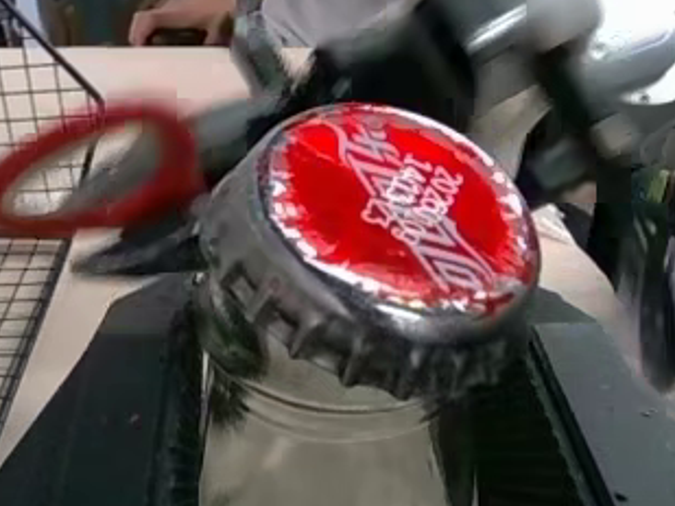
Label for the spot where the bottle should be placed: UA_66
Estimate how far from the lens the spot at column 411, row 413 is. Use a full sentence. From where the picture was taken, the spot at column 411, row 413 is about 75 mm away.
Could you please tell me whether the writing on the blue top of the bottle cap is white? The top of the cap is actually red rather than blue, and the writing on it is whitish.
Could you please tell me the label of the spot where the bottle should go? The label is UA_66.
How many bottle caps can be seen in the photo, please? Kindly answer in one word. One
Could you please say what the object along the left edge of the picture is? It is a black wire grid, like the side of a wire basket or rack.
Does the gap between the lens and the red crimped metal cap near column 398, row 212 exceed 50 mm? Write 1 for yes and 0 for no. 1
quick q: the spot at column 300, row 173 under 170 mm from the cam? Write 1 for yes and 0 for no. 1
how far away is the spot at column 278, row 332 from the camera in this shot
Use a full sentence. Relative to the camera, the spot at column 278, row 332 sits at a depth of 69 mm.
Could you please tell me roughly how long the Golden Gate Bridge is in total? The Golden Gate Bridge is about 2.7 kilometres long in total.
